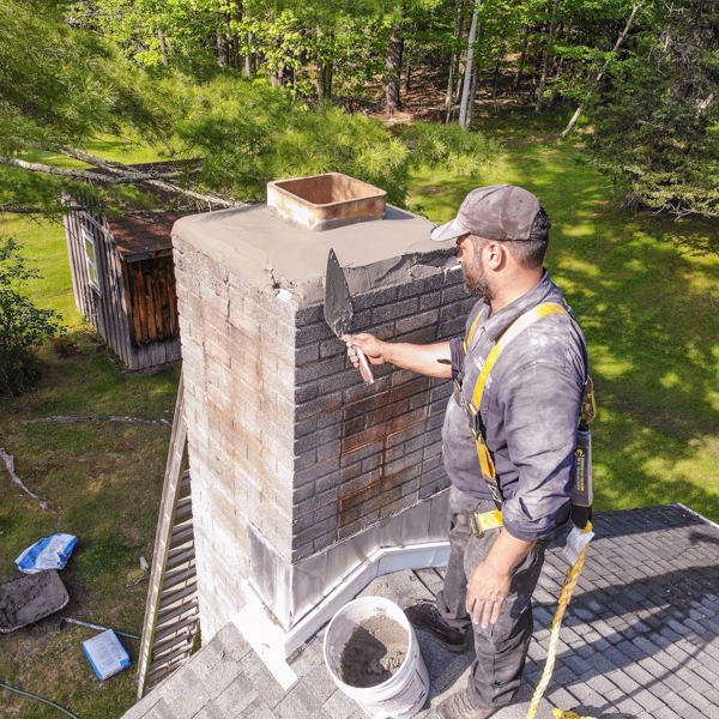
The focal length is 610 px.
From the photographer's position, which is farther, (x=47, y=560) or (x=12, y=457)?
(x=12, y=457)

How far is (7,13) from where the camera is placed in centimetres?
687

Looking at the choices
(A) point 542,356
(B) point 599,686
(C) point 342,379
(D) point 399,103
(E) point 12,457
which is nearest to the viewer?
(A) point 542,356

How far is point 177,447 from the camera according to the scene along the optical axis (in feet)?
14.8

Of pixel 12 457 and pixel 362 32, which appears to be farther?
pixel 362 32

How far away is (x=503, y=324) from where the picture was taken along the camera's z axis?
238cm

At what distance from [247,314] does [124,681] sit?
620 centimetres

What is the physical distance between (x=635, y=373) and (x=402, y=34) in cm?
1477

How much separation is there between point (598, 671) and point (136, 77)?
8.08 meters

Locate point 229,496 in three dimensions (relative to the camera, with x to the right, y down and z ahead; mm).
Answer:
(-767, 810, 3619)

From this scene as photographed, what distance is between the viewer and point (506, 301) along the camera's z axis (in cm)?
244

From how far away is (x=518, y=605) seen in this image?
2.69 metres

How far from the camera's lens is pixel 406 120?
2572cm

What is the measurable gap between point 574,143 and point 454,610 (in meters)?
24.1

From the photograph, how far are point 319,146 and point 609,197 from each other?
14857 mm

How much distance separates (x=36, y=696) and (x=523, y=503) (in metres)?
7.03

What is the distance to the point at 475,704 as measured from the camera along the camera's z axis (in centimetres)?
290

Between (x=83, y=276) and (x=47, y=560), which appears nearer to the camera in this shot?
(x=47, y=560)

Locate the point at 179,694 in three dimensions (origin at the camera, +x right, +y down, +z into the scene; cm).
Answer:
(-96, 178, 327)

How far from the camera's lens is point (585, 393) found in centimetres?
251

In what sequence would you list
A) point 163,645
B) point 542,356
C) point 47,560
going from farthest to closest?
point 47,560, point 163,645, point 542,356

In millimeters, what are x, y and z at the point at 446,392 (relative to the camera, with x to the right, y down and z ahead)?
(476, 181, 3361)

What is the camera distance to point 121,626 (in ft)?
25.0
